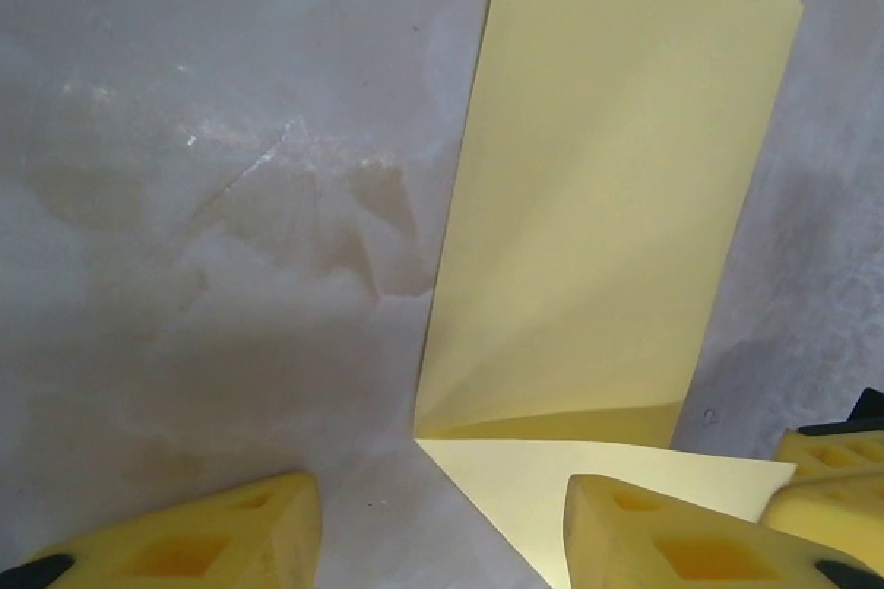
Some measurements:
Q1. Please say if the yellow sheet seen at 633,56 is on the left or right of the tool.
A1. The answer is right.

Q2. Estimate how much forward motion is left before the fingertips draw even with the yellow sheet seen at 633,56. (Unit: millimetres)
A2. Still 51 mm.

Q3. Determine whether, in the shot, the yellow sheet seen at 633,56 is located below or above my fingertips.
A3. In the shot, the yellow sheet seen at 633,56 is above the fingertips.

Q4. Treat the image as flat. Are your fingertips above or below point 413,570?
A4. The fingertips appear above point 413,570 in the image.

